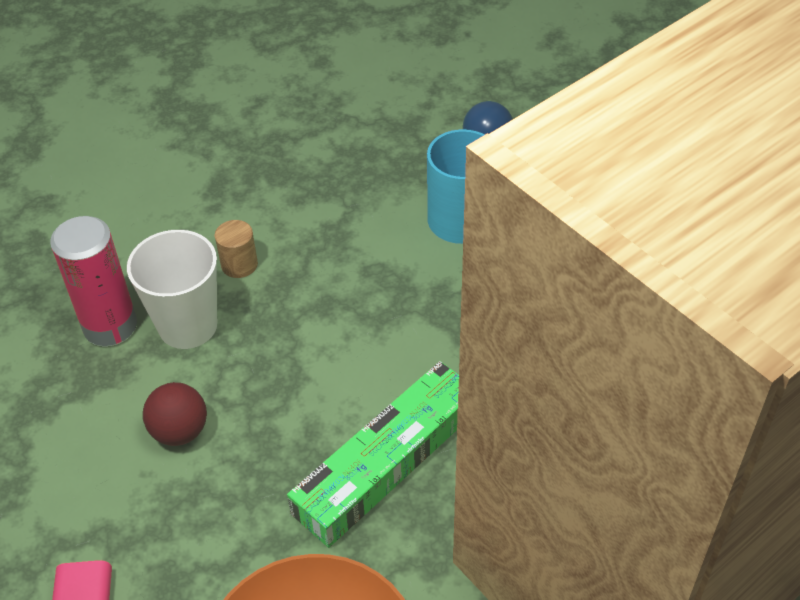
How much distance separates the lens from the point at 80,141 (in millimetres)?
1319

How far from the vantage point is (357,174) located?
4.185 feet

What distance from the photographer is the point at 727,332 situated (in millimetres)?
531

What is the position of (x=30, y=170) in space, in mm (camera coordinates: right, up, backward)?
(-410, 144, -1290)

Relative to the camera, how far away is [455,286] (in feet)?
3.84

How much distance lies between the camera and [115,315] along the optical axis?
109.7 cm

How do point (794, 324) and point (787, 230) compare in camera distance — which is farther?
point (787, 230)

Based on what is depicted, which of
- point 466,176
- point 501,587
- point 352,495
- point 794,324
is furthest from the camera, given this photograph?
point 352,495

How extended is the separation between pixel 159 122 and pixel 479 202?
2.584 ft

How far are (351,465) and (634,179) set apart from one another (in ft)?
1.56

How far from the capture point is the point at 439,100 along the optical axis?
1352mm

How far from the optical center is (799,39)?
66.7 centimetres

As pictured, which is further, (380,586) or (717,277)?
(380,586)

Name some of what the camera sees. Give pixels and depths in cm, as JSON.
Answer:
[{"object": "cup", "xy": [175, 273], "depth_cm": 112.9}, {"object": "box", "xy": [378, 457], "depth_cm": 100.0}]

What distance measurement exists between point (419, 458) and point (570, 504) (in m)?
0.30

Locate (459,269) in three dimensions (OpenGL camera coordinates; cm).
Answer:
(6.1, 3.1, -118.4)

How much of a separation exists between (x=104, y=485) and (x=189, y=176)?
1.285ft

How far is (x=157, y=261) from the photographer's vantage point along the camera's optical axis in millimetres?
1110
